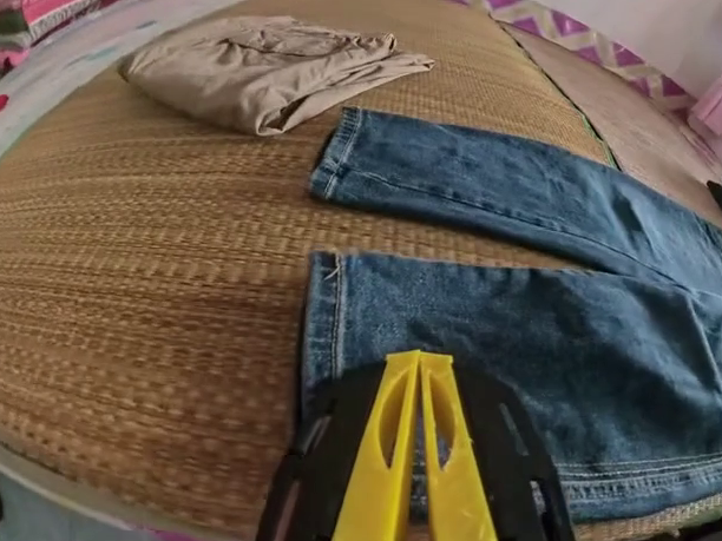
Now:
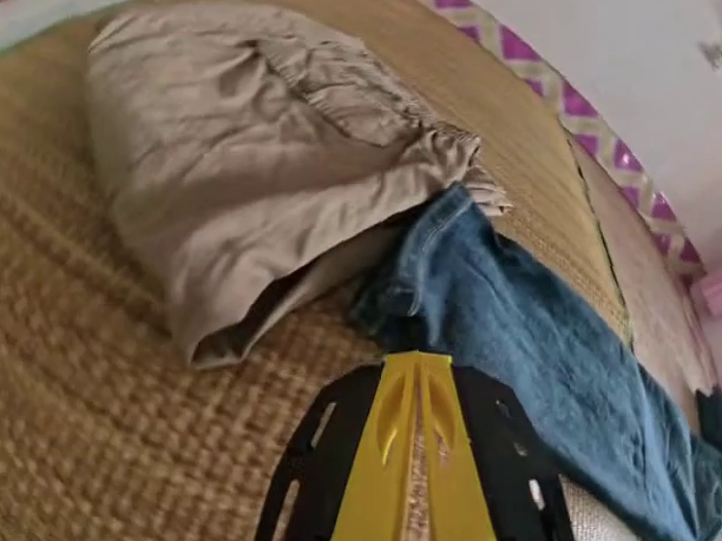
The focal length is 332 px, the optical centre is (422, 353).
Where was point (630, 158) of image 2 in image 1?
[571, 22]
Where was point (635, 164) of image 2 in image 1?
[578, 26]
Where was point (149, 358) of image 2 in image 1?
[233, 150]
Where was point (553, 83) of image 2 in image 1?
out of view
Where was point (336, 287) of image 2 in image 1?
[326, 110]
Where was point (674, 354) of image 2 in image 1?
[670, 157]
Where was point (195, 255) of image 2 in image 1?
[247, 94]
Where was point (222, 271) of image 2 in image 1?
[262, 95]
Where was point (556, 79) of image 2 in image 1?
out of view
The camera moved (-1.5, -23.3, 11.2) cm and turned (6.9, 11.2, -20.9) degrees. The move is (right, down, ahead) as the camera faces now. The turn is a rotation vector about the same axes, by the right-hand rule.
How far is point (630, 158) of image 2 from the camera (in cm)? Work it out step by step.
Same point in image 1: (571, 22)
Lens distortion: too large to triangulate
Estimated depth ≈ 149.8 cm
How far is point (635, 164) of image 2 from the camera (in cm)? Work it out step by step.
Same point in image 1: (578, 26)
Lens distortion: too large to triangulate
Estimated depth ≈ 151.3 cm
